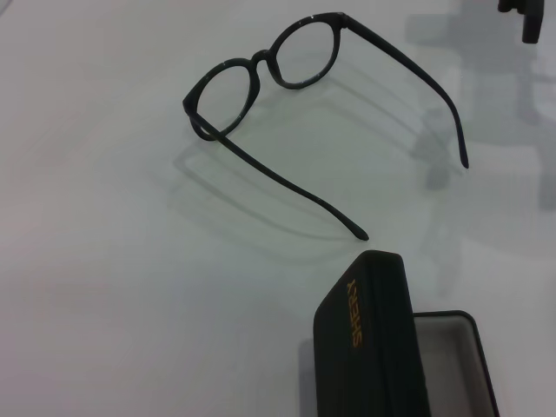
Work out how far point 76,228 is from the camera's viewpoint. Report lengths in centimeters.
35.4 centimeters from the camera.
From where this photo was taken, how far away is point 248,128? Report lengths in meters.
Looks like 0.402 meters.
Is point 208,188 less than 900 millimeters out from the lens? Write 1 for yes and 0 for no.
1
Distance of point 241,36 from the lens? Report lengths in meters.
Roughly 0.479 meters from the viewpoint.
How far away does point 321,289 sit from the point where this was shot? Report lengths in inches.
Somewhere near 12.1 inches.
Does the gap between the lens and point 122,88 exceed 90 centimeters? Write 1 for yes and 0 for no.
0
